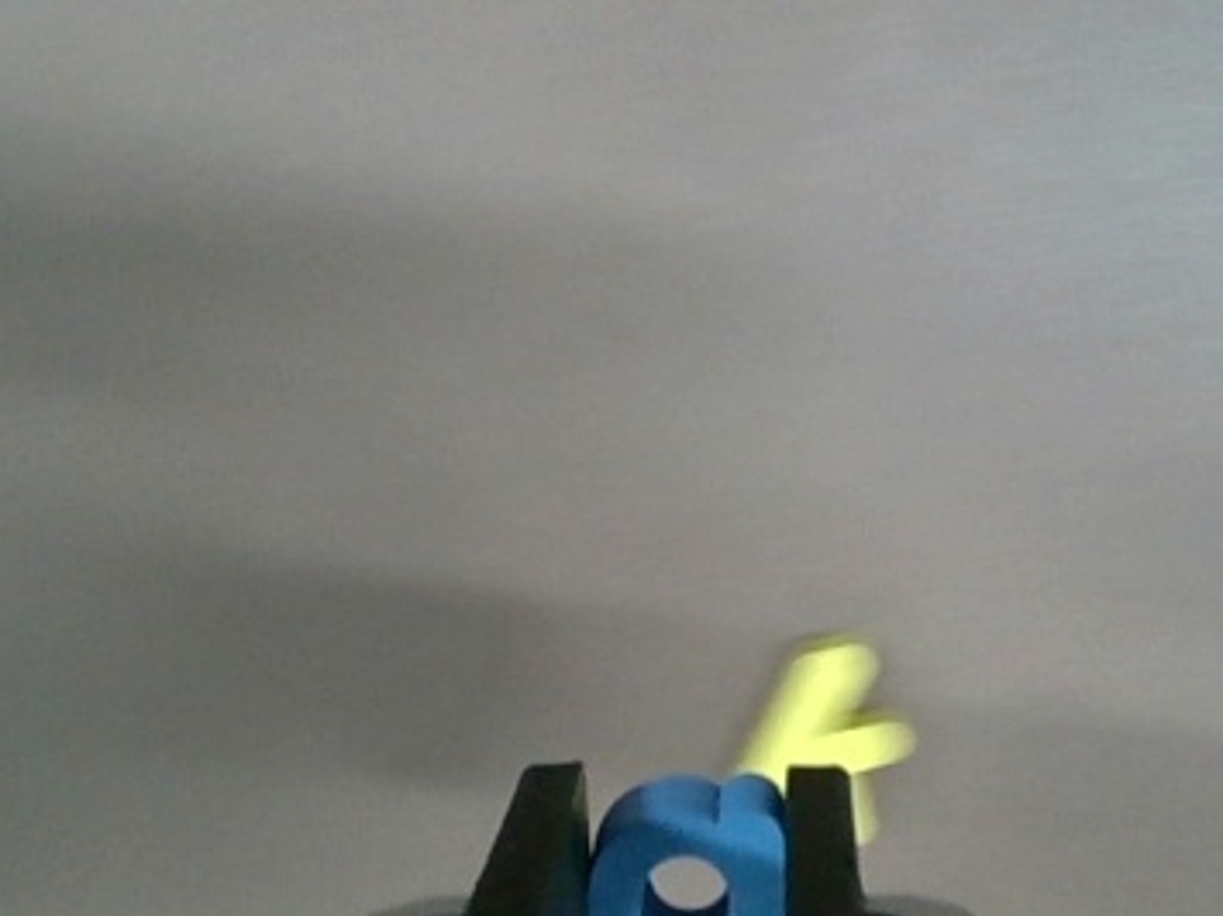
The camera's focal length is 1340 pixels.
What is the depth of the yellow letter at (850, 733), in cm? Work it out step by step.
Actual size ≈ 2.8 cm
Edge pixels: (768, 692), (904, 760)
Apparent size = √((904 - 768)² + (760 - 692)²) = 152 px
Distance from the camera = focal length × actual size / apparent size = 1340 × 2.8 / 152 = 24.7 cm
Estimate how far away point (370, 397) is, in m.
0.228
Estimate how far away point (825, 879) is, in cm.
13.1
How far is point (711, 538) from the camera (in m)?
0.233
